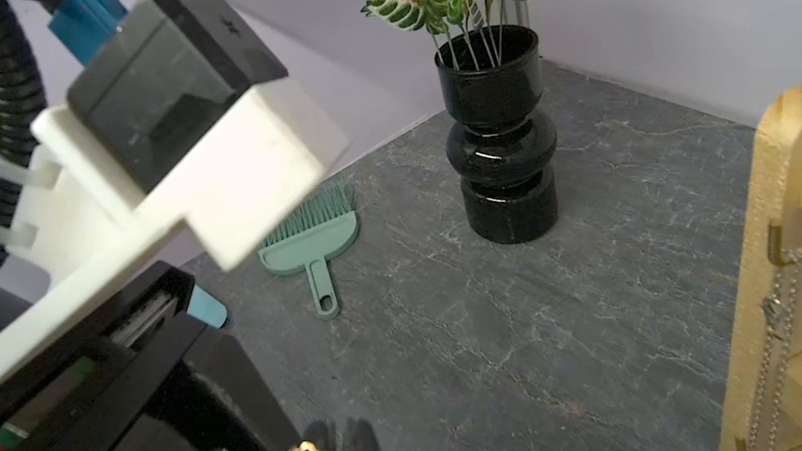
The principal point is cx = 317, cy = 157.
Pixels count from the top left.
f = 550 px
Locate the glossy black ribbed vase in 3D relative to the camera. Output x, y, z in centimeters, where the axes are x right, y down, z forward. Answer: (15.2, -0.4, 49.8)
